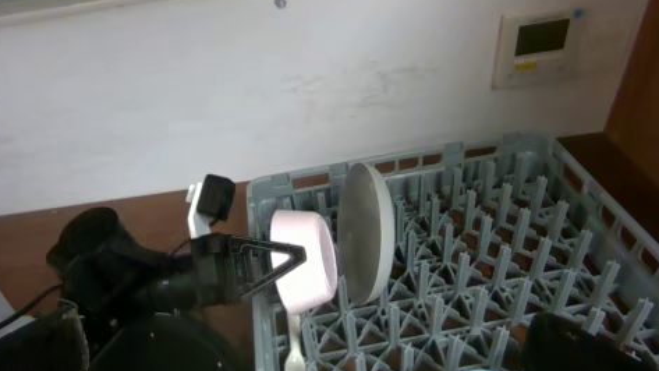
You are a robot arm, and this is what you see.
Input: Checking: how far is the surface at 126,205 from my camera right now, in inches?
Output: 33.9
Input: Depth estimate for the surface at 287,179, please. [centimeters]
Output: 73.1
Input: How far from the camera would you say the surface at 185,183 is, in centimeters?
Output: 87.1
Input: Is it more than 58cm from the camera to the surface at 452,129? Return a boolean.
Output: True
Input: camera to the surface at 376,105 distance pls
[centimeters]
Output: 80.6
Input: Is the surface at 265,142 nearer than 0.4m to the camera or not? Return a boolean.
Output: False
